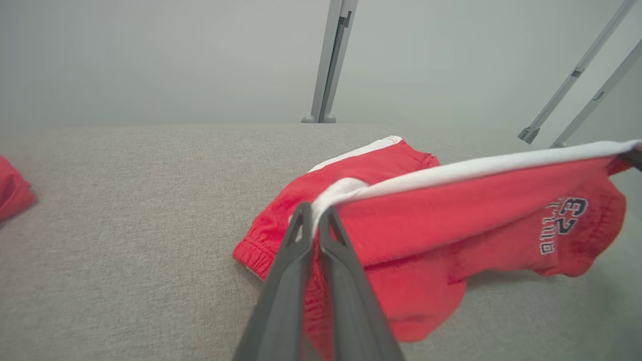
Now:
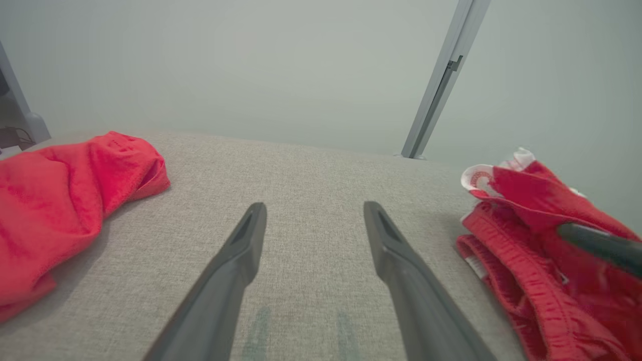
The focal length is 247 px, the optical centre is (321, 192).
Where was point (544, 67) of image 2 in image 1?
[427, 19]
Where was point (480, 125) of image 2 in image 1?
[379, 79]
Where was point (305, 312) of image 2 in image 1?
[181, 291]
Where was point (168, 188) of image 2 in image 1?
[35, 202]
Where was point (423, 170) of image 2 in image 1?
[313, 135]
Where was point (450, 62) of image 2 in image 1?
[341, 18]
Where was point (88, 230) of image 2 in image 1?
out of view
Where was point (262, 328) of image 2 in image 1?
[140, 313]
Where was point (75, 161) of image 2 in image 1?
out of view
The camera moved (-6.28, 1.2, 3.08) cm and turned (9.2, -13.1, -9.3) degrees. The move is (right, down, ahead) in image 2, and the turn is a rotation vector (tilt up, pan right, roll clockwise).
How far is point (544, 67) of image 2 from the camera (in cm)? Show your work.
Same point in image 1: (427, 19)
Lens distortion: too large to triangulate
Estimated depth ≈ 57.5 cm
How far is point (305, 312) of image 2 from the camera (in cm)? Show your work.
Same point in image 1: (181, 291)
Lens distortion: small
With the camera's turn undone = (181, 291) rotated by (-9.2, 13.1, 9.3) degrees = (225, 308)
Shift in x = 225 - 305 = -80 px
Pixels from centre = 225 - 321 = -96 px
Depth = (focal length · move right - pixels from centre · move ahead) / shift = (247 · (-6.28) - (-96) · 3.08) / (-80) = (-1551.16 - (-295.68)) / (-80) = -1255.48 / (-80) = 15.7 cm
